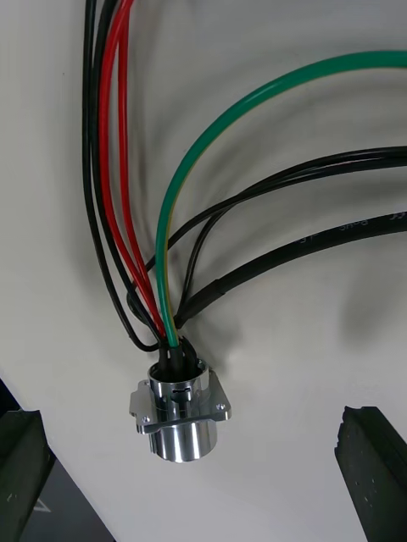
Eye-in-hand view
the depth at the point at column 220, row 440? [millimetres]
It's about 156 mm away.

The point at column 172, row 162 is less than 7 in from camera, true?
Yes

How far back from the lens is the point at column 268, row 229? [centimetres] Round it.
Around 10 cm.

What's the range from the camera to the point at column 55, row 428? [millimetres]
Its depth is about 181 mm.

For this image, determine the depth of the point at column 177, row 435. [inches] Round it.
Roughly 4 in.

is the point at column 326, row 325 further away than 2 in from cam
Yes

